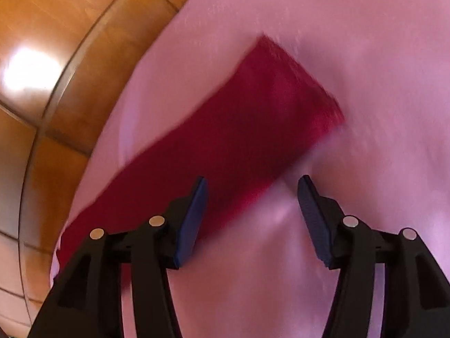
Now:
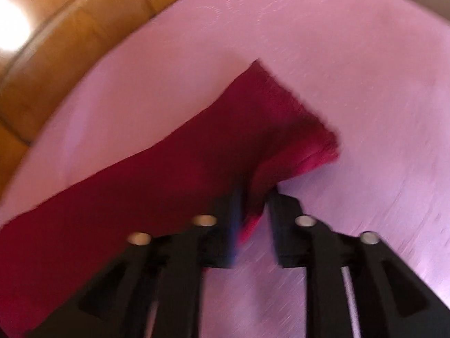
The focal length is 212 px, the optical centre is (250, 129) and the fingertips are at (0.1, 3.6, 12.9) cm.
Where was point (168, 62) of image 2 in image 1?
[198, 45]
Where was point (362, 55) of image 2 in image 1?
out of view
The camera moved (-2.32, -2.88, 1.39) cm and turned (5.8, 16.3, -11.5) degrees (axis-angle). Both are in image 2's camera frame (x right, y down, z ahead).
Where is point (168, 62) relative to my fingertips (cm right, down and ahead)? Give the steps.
Match in image 1: (198, 45)
Lens distortion: too large to triangulate
Depth by eye ~ 24.3 cm
Right of the camera ~ -10.4 cm
Down from the camera ~ -8.4 cm
From the fingertips = (right, down, depth) - fingertips = (-10.4, -8.4, 24.3) - (0.1, 3.6, 12.9) = (-10.5, -12.0, 11.4) cm
Between the fingers? no
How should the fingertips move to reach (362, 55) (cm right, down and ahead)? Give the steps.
Match in image 1: out of view, so can't triangulate
Depth by eye ~ 18.6 cm
Right of the camera ~ 11.4 cm
Down from the camera ~ -7.5 cm
From the fingertips = (right, down, depth) - fingertips = (11.4, -7.5, 18.6) - (0.1, 3.6, 12.9) = (11.3, -11.1, 5.7) cm
Between the fingers? no
